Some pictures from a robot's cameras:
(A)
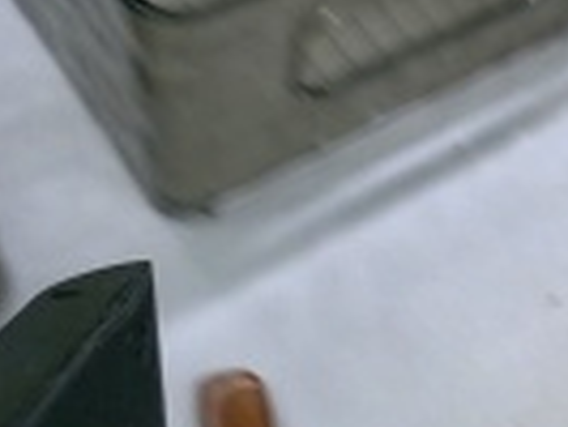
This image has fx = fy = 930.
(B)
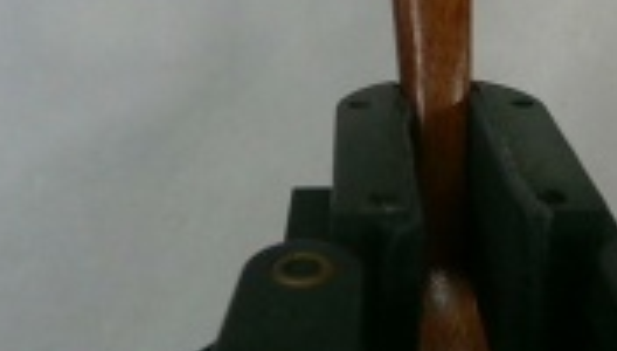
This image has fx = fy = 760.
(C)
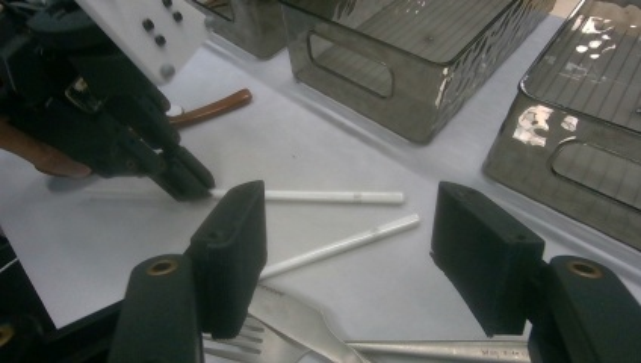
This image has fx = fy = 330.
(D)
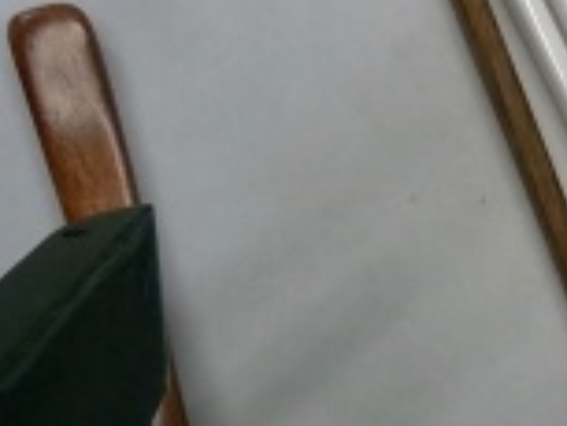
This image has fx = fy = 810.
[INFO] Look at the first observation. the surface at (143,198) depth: 246 millimeters
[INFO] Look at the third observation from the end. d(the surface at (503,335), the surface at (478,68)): 72 millimeters
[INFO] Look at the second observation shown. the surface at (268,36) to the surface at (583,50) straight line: 61 millimeters
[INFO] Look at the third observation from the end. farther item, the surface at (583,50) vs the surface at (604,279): The surface at (583,50)
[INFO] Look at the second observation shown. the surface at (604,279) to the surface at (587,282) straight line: 4 millimeters
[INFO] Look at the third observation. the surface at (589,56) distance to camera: 303 millimeters
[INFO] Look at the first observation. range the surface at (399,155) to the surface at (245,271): 55 millimeters
